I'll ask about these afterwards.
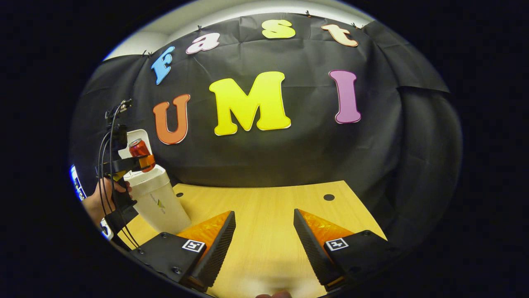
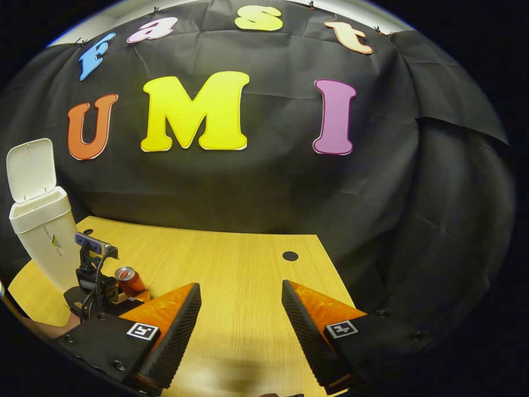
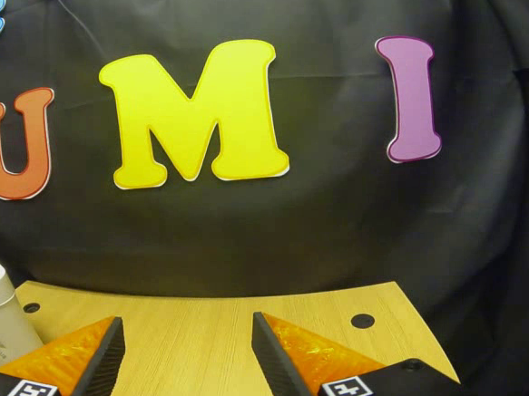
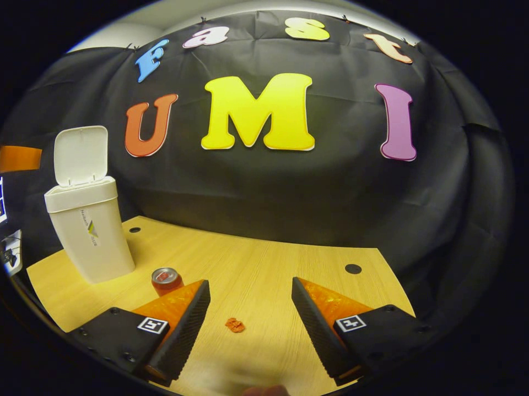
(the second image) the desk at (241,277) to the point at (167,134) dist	56 cm
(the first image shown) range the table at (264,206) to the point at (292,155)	31 cm
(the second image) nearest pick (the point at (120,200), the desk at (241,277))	the desk at (241,277)
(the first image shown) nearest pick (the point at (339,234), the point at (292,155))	the point at (339,234)
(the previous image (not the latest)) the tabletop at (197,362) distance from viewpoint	48 cm
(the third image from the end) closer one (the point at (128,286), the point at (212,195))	the point at (128,286)
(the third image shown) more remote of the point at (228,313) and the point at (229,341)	the point at (228,313)
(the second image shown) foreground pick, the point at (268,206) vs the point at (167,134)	the point at (167,134)
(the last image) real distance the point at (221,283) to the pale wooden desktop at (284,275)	17 cm
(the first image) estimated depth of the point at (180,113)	59 cm
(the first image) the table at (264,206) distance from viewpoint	56 cm
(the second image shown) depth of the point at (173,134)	50 cm
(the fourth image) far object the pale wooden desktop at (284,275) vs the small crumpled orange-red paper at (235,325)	the pale wooden desktop
